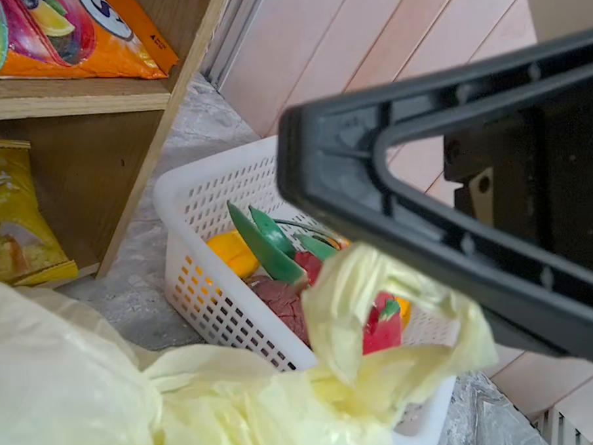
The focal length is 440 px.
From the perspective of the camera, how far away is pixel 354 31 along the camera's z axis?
64.5 cm

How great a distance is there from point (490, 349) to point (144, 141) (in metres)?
0.260

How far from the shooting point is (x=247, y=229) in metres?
0.407

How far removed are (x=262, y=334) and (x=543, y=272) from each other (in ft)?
0.830

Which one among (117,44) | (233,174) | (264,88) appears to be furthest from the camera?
(264,88)

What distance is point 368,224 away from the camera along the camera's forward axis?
0.227 ft

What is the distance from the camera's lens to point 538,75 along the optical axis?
0.260 ft

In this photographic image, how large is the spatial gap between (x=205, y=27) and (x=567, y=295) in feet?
0.777

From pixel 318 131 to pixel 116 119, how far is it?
27.6cm

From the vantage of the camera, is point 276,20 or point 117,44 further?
point 276,20

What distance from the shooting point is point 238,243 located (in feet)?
1.345

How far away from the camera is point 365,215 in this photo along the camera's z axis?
0.227 feet

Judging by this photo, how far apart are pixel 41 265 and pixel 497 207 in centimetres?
29.8

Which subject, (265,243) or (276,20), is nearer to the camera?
(265,243)

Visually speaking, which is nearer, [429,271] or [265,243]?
[429,271]

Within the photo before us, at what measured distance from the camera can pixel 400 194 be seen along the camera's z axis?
0.231ft

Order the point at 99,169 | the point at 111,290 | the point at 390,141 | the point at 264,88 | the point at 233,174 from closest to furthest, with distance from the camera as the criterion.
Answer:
the point at 390,141 < the point at 99,169 < the point at 111,290 < the point at 233,174 < the point at 264,88

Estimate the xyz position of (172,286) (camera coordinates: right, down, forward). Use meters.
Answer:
(-0.100, 0.049, 0.368)

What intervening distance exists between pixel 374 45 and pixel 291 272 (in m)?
0.392

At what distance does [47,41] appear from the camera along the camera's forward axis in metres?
0.211

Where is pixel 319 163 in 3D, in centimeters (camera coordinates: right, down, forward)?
(0.4, -0.8, 6.9)

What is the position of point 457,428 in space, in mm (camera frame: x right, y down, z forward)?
(180, 215, 476)

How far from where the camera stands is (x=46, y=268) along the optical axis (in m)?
0.307
